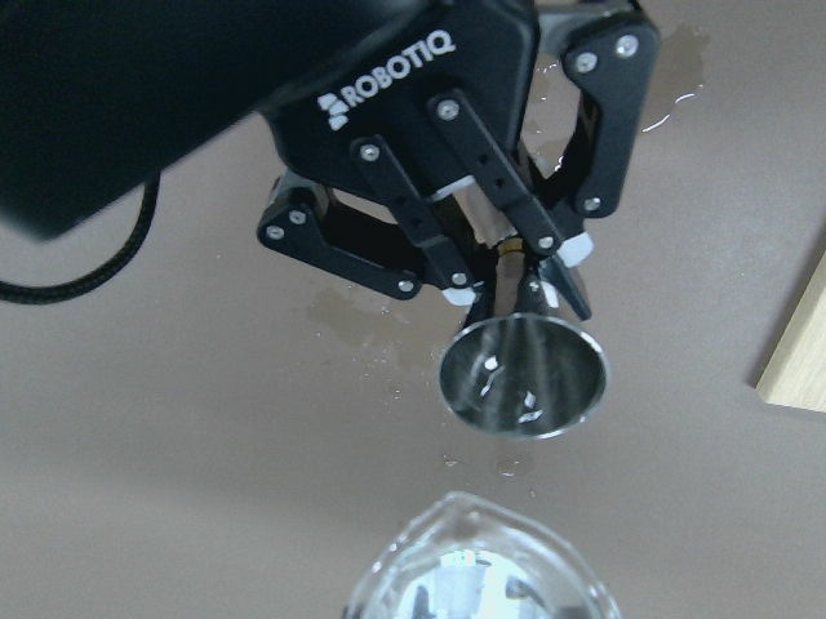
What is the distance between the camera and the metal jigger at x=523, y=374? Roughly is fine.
18 centimeters
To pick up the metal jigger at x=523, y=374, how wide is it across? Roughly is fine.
5 centimeters
